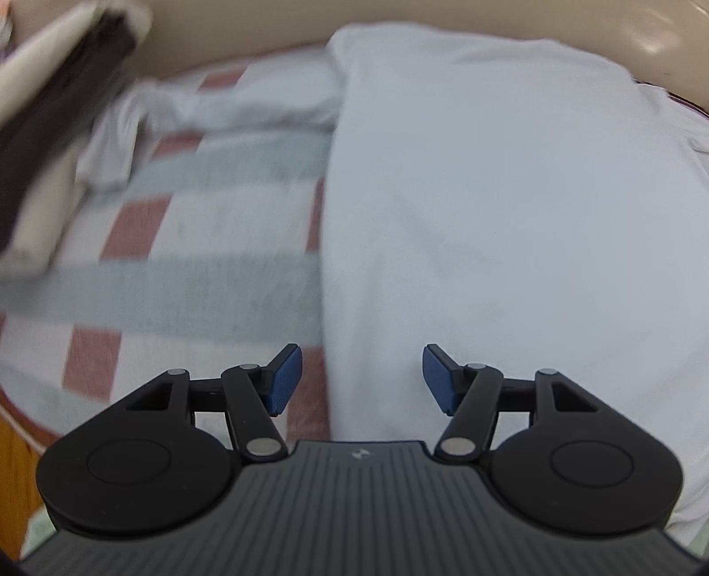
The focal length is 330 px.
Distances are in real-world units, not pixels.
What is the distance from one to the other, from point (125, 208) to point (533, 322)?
39.3 centimetres

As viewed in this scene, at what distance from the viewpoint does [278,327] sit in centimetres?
20.5

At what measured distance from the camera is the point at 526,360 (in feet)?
0.570

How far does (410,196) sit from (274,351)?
0.458 feet

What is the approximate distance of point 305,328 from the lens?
0.203 metres

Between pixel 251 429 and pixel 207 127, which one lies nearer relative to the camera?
pixel 251 429

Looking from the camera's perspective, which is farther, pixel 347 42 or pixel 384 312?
pixel 347 42

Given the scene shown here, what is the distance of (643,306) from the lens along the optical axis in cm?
17.6

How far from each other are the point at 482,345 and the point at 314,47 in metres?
0.462

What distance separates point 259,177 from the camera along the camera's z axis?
0.280m

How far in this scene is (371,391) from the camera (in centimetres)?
17.2

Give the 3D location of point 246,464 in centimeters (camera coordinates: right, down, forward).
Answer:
(-2.4, 3.7, 6.1)

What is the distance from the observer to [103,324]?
0.709 feet

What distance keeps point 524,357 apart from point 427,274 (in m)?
0.078

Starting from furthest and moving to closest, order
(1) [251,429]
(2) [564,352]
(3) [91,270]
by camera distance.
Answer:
(3) [91,270] > (2) [564,352] > (1) [251,429]

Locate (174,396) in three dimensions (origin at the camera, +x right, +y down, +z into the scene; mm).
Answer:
(-52, 29, 79)

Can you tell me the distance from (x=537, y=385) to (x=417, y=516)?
6.2 cm

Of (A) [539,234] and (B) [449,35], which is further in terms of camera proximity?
(B) [449,35]

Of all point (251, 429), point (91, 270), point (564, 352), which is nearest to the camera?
point (251, 429)

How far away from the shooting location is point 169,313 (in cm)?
21.5

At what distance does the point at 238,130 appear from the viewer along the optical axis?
32.8 centimetres

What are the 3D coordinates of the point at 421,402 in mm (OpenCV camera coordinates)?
(32, 58, 167)

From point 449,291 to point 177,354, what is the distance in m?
0.184
